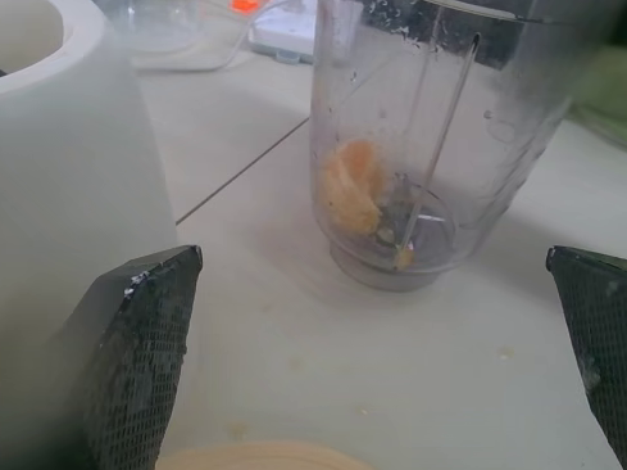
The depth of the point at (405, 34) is 17.9 cm.
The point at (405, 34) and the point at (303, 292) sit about 14.9 cm from each other.
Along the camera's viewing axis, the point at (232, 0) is 59.8 cm out.
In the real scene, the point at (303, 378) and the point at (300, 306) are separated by 4.4 cm, point to point.
